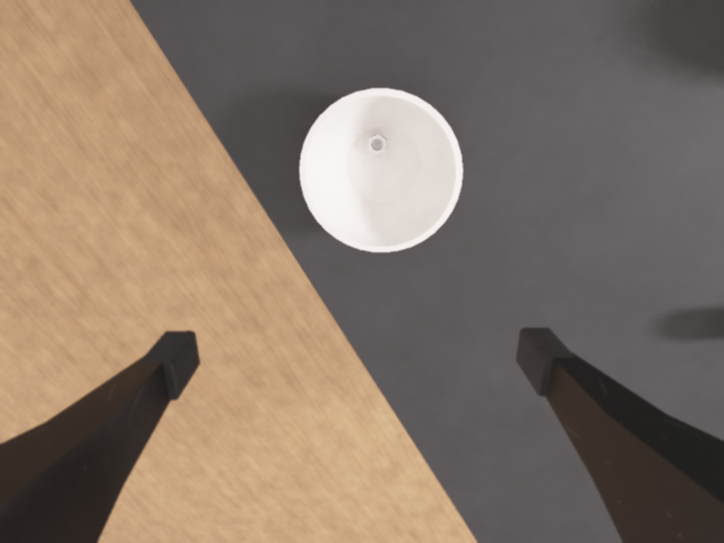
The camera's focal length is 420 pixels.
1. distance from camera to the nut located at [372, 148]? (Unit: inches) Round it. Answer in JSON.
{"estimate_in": 9}
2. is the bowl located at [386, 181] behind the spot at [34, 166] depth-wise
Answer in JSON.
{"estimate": false}
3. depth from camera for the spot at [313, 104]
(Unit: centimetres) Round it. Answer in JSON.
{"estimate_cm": 23}
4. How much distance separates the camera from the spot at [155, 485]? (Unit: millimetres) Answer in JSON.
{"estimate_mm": 1724}
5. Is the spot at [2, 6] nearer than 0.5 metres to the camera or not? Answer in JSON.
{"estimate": false}
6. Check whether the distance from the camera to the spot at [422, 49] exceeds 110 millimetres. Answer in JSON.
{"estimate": true}
